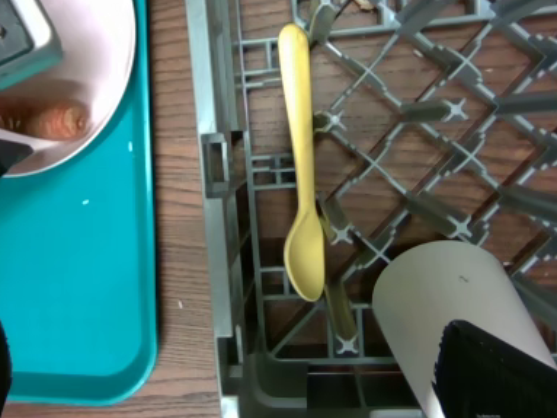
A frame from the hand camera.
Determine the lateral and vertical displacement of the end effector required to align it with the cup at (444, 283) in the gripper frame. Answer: right by 11 cm and down by 8 cm
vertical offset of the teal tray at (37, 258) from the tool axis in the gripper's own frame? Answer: down by 13 cm
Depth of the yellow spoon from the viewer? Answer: 26 cm
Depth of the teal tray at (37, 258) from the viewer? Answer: 34 cm
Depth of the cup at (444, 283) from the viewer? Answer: 23 cm
